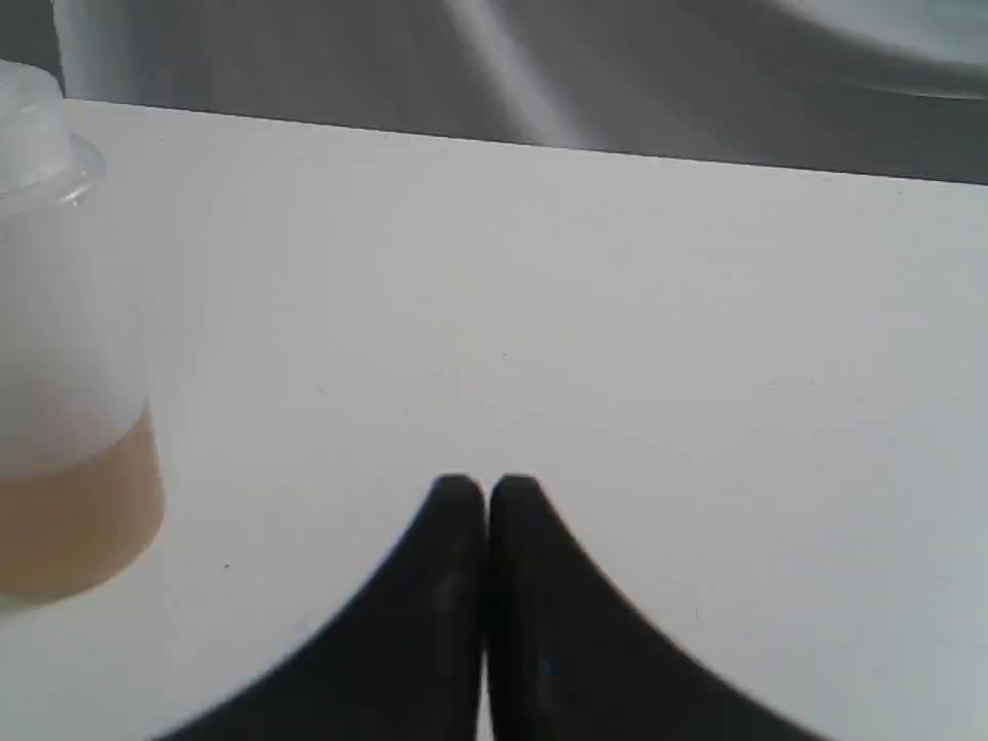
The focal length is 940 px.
[INFO] the bottle seen at (14,340) lateral side: left
[INFO] the bottle seen at (14,340) depth: 10.7in
